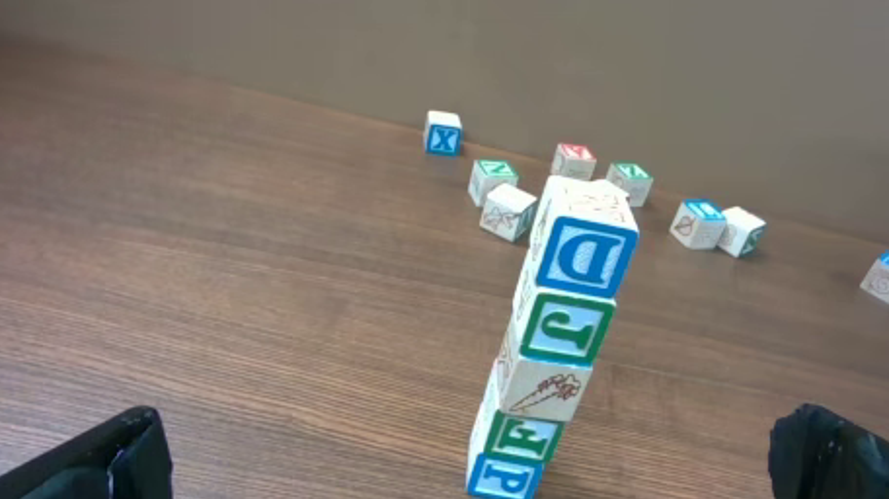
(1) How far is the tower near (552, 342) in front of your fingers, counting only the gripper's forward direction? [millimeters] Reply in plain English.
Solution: Around 117 millimeters forward.
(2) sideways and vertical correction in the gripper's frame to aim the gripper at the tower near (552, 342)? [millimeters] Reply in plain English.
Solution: Shift 27 millimeters to the right and 71 millimeters down.
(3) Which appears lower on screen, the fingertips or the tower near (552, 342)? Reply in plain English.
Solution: The fingertips are lower in the photo.
